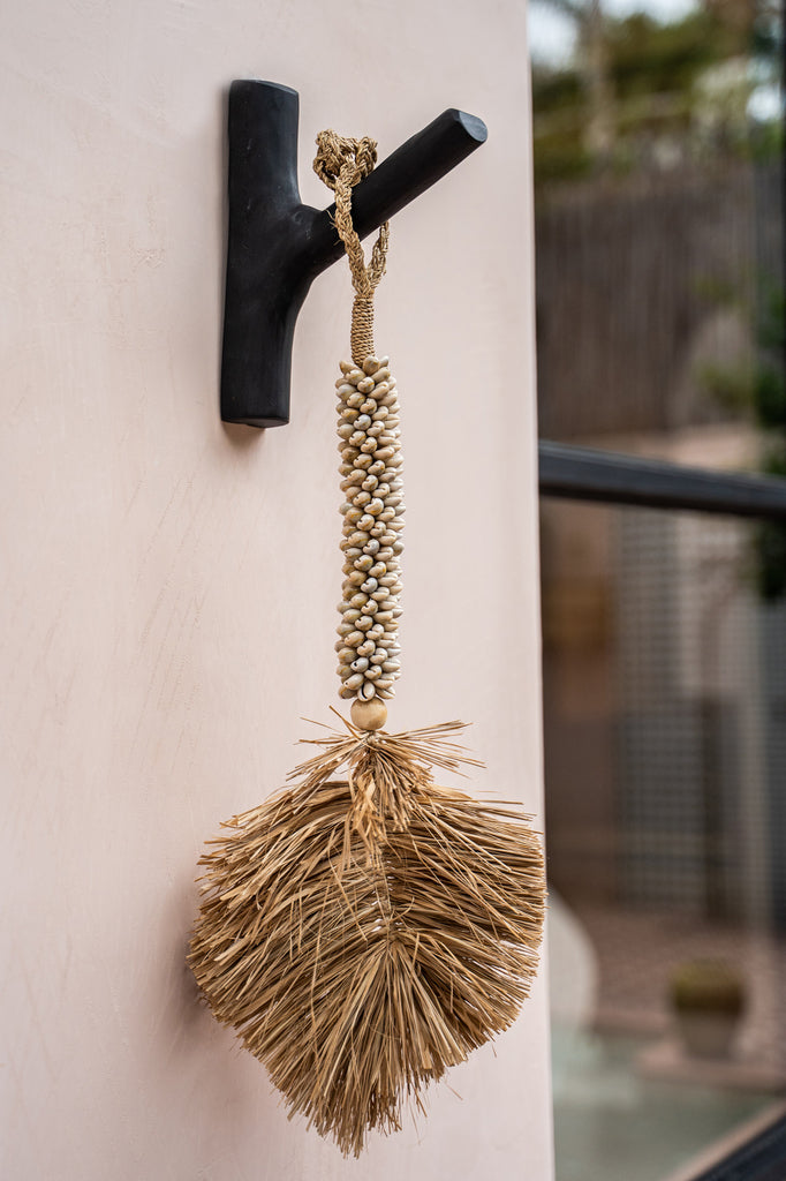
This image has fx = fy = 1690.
How far from the camera would you say the knotted rope top is, in cm?
Answer: About 83.7 centimeters
How far from the camera would you say the spot at (258, 121) is, in cm?
Answer: About 87.8 centimeters
How far from the camera would you say the spot at (451, 4) is, in cm?
Answer: About 101.5 centimeters
